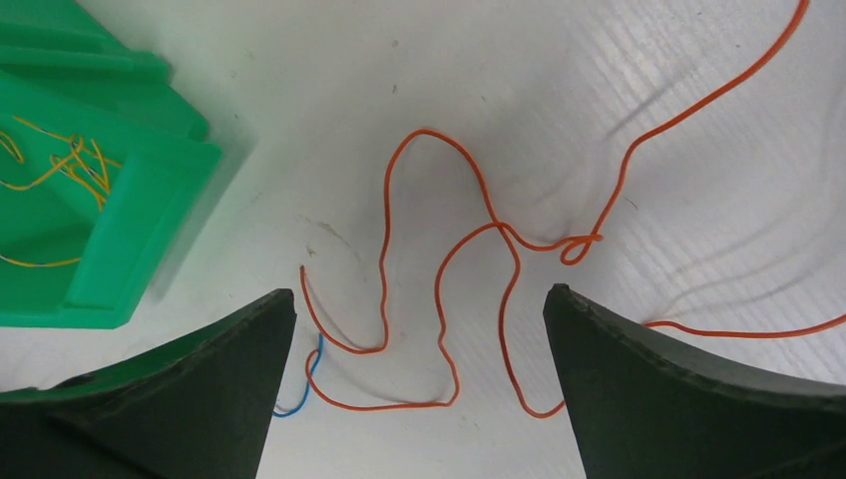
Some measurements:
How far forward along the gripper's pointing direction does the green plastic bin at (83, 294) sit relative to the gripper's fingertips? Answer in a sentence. The approach depth from the fingertips to the green plastic bin at (83, 294) is about 24 mm.
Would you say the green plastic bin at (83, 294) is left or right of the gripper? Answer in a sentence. To bring the tool in line with the green plastic bin at (83, 294), nudge it left.
